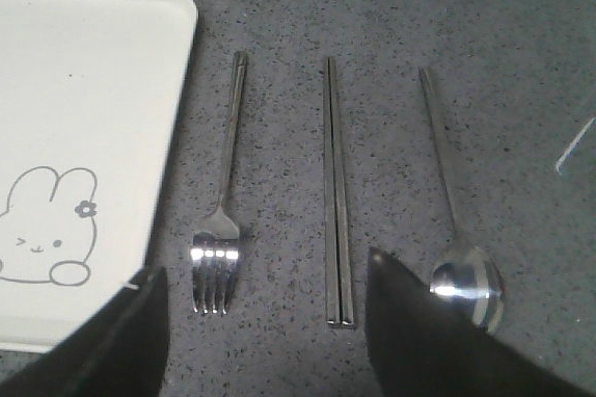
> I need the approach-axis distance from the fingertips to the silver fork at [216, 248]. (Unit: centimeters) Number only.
14.4
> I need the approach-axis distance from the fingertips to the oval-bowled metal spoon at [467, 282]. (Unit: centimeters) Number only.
13.1
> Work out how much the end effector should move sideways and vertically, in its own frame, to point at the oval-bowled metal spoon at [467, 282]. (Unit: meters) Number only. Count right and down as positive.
(0.104, 0.081)
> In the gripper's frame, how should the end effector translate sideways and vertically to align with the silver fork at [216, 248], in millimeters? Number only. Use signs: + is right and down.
(-28, 70)
